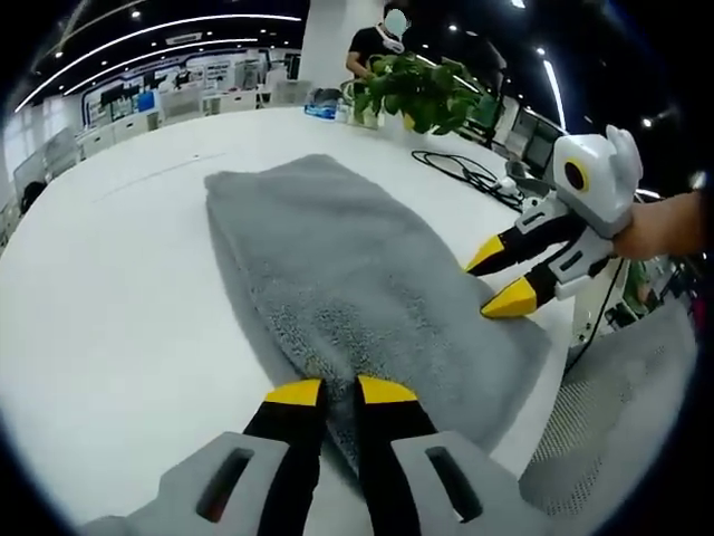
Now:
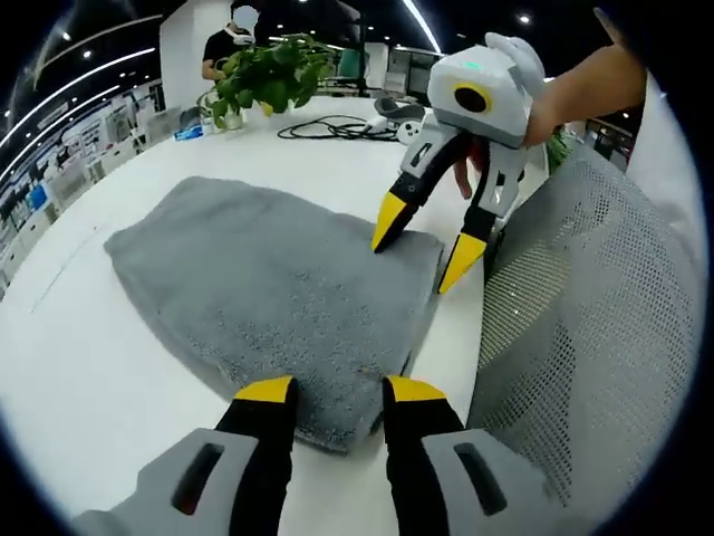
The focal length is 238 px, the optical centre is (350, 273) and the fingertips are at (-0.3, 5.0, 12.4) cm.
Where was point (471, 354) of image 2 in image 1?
[531, 446]
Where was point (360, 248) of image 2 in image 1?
[472, 304]
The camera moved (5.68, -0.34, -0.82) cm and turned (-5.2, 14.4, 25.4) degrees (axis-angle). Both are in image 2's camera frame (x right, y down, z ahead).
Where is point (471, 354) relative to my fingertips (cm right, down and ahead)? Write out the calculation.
In image 1: (531, 446)
Lens distortion: too large to triangulate
Depth by eye ≈ 14.9 cm
Right of the camera ≈ 8.7 cm
Down from the camera ≈ 5.9 cm
Offset = (right, down, depth) − fingertips = (8.7, 5.9, 14.9) − (-0.3, 5.0, 12.4) = (9.0, 0.9, 2.5) cm
Between the fingers? no
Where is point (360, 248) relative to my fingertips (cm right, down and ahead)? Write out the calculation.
In image 1: (472, 304)
Lens distortion: too large to triangulate
Depth by eye ≈ 19.4 cm
Right of the camera = (x − centre x) × depth ÷ focal length = (360 − 350) × 19.4 ÷ 238 = 0.8 cm
Down from the camera = (y − centre y) × depth ÷ focal length = (248 − 273) × 19.4 ÷ 238 = -2.0 cm
Offset = (right, down, depth) − fingertips = (0.8, -2.0, 19.4) − (-0.3, 5.0, 12.4) = (1.1, -7.0, 7.0) cm
Between the fingers? no
